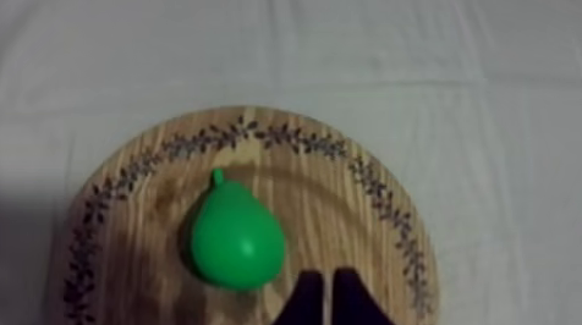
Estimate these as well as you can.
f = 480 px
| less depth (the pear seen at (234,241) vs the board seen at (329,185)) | the pear |
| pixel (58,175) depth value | 35.3cm |
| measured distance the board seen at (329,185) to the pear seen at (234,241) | 10.9cm |
